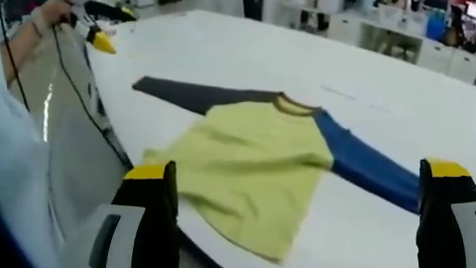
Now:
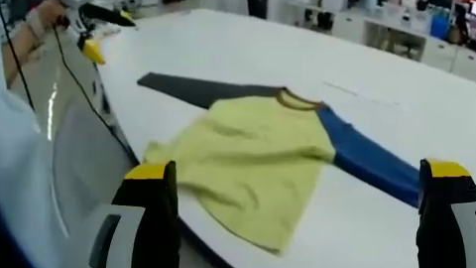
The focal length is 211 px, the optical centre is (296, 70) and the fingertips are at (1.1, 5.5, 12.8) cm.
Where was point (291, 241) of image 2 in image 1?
[290, 250]
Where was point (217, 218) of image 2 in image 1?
[216, 228]
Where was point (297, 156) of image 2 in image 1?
[296, 163]
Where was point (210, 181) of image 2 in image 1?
[208, 189]
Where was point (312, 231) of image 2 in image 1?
[312, 240]
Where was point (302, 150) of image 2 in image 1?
[301, 157]
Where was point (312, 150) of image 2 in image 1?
[311, 157]
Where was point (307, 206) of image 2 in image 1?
[306, 215]
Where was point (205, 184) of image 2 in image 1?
[203, 192]
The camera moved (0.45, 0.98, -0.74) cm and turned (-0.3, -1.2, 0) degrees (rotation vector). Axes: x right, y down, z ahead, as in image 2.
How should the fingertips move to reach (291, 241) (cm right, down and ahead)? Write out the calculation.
In image 1: (290, 250)
Lens distortion: too large to triangulate
Estimated depth ≈ 22.1 cm
Right of the camera ≈ -0.8 cm
Down from the camera ≈ 23.8 cm
Offset = (right, down, depth) - fingertips = (-0.8, 23.8, 22.1) - (1.1, 5.5, 12.8) = (-1.9, 18.3, 9.3) cm
Is that point where the fingertips would close? no
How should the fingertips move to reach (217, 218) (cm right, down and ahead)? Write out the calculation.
In image 1: (216, 228)
Lens distortion: too large to triangulate
Estimated depth ≈ 23.6 cm
Right of the camera ≈ -11.6 cm
Down from the camera ≈ 21.7 cm
Offset = (right, down, depth) - fingertips = (-11.6, 21.7, 23.6) - (1.1, 5.5, 12.8) = (-12.7, 16.2, 10.8) cm
Is that point where the fingertips would close? no
